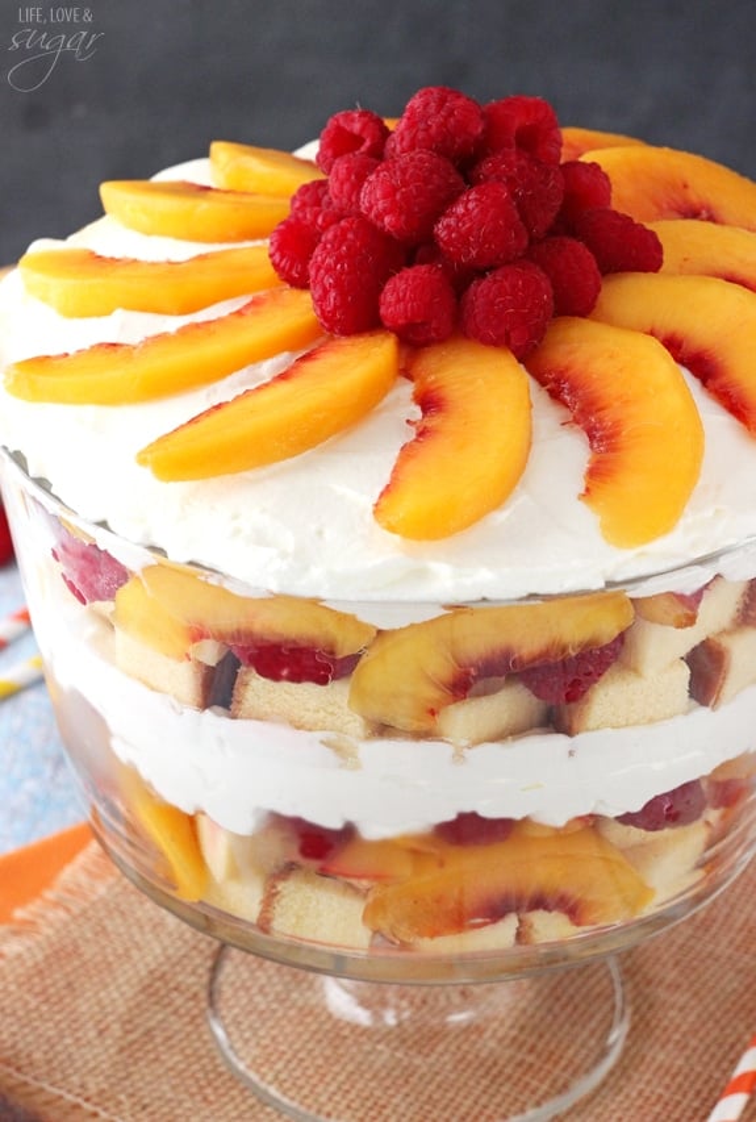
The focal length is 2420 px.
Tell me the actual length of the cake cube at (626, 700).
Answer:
~3.0 cm
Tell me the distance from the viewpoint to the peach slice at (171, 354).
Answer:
~54.9 cm
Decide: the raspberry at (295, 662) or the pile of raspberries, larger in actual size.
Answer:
The pile of raspberries
